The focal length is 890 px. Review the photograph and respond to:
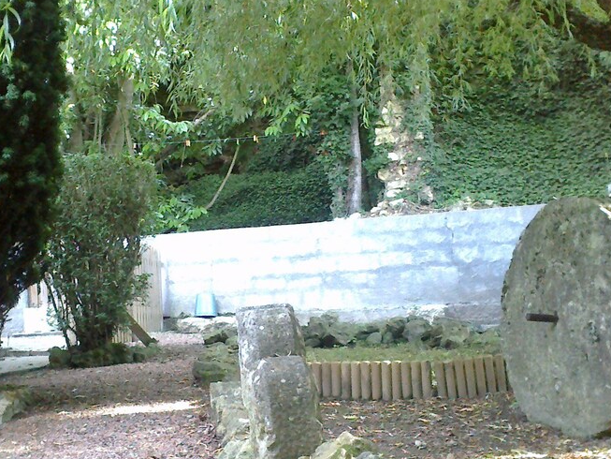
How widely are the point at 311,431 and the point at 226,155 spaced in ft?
62.3

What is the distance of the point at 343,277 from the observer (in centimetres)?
1284

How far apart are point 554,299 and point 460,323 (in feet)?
14.9

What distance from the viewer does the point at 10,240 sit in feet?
20.5

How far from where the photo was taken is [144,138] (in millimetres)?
20096

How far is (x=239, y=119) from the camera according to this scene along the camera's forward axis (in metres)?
8.18

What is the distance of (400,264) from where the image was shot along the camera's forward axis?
491 inches

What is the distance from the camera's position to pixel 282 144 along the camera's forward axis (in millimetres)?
21939

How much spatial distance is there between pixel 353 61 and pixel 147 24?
146 inches

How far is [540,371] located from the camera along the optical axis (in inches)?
198

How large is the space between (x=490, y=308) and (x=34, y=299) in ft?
21.6

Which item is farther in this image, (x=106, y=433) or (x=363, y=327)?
(x=363, y=327)

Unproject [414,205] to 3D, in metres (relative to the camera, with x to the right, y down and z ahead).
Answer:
(2.18, -0.48, 18.08)

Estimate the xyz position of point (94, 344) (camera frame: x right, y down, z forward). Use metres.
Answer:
(-2.21, 1.20, 9.15)

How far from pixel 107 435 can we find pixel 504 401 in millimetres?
2545

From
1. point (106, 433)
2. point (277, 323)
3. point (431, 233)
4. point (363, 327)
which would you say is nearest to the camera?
point (277, 323)

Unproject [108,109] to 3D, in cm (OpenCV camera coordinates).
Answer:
(-373, -227, 1656)

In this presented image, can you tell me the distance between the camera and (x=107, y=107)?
649 inches

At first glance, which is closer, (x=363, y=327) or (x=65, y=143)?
(x=363, y=327)

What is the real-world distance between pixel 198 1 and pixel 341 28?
3.77 feet

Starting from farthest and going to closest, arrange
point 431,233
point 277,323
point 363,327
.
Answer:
point 431,233
point 363,327
point 277,323

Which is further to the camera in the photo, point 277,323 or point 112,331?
point 112,331

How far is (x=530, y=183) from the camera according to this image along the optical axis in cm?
1865
